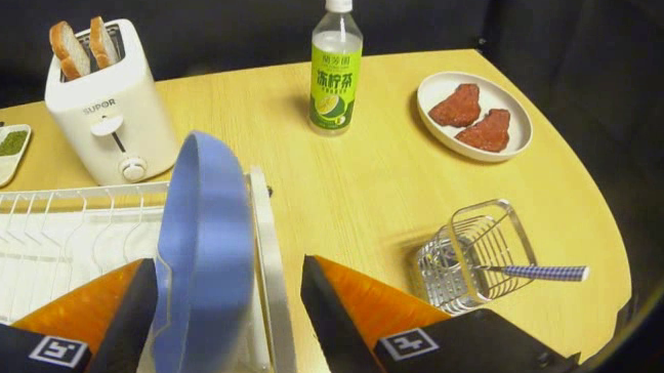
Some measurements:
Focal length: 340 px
Q1. How far is the white toaster near [106, 116] from me, looking through this camera?
A1. ~26.4 centimeters

Q2. Camera-to-wooden table near [385, 177] range?
A2. ~41.9 centimeters

Q3. Which one is closer up, point [153, 101] or the green-labelled bottle near [335, 65]?
A3. point [153, 101]

Q4. is point [424, 166] more distant from the lens than point [80, 51]
Write 1 for yes and 0 for no.
A4. 1

Q5. How far apart are the white toaster near [106, 116] and the wooden table near [385, 177] in real space, point to point?
A5. ~32.9 centimeters

Q6. Estimate how far from the lens point [496, 271] is.
A6. ~32.6 centimeters

